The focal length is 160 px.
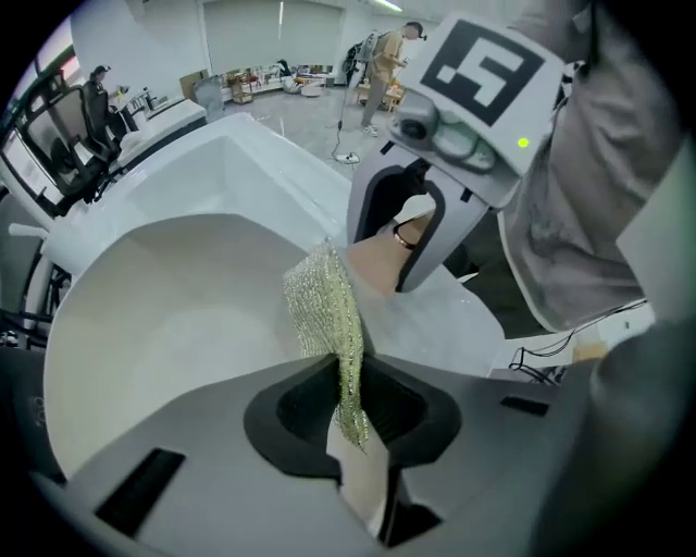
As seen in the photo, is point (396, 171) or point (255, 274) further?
point (255, 274)

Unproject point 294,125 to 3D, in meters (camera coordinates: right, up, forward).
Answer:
(-0.753, 2.147, 1.822)

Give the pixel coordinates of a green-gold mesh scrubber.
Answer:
(328,310)

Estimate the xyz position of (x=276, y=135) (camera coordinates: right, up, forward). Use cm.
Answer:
(-13.2, 26.4, 24.2)

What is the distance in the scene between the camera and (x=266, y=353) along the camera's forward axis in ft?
0.49

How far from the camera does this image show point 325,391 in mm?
79

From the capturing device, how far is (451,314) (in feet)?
0.53

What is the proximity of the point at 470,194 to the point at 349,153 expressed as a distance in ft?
6.71

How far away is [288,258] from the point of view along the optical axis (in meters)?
0.14

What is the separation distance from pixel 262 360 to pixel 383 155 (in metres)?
0.22

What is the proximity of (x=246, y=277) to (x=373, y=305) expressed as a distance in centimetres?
13.0

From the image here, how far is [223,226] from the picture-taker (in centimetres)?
13.0

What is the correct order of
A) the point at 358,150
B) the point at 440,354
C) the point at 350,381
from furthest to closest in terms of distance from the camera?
the point at 358,150
the point at 440,354
the point at 350,381

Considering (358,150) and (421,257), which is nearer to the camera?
(421,257)

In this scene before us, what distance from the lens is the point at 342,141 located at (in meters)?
1.72

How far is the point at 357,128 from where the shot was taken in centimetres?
182.9

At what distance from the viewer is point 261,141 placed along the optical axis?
9.53 inches

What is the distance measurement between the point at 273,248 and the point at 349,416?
14.2 cm
